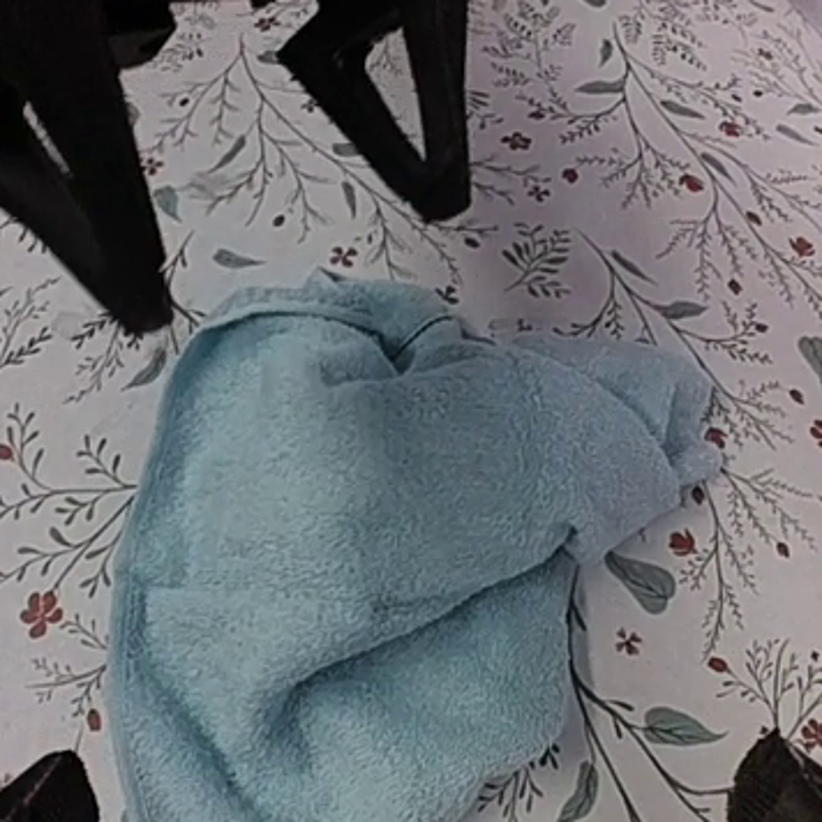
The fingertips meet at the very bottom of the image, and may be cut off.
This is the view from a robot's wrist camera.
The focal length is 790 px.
How much reach is still needed along the approach axis to get level with the pale blue towel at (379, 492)? Answer: 135 millimeters along the approach axis.
sideways move needed to align with the pale blue towel? Answer: Roughly 8 millimeters to the left for the pale blue towel.
